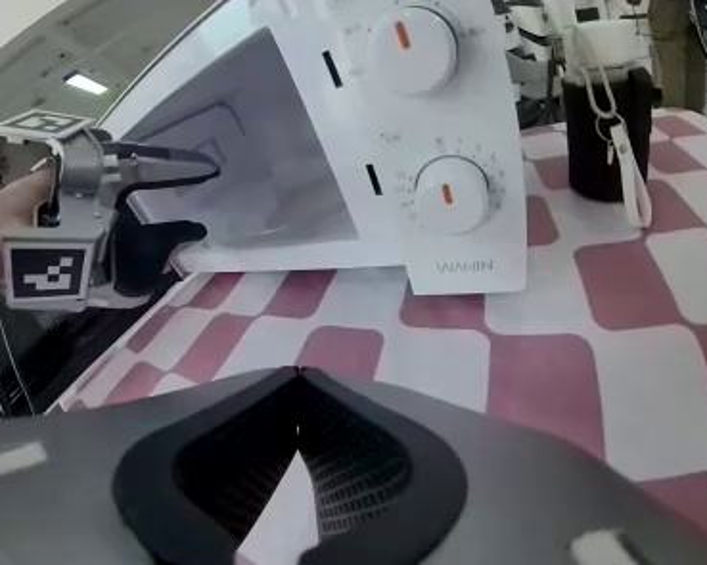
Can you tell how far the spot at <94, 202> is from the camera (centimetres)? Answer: roughly 13.8 cm
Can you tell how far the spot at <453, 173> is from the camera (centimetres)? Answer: roughly 13.9 cm
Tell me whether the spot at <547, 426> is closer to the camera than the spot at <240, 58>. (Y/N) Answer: Y
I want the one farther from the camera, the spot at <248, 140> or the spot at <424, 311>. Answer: the spot at <248, 140>
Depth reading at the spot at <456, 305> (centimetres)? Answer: roughly 22.6 cm
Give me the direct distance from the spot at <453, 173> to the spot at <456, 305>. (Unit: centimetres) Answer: roughly 11.6 cm
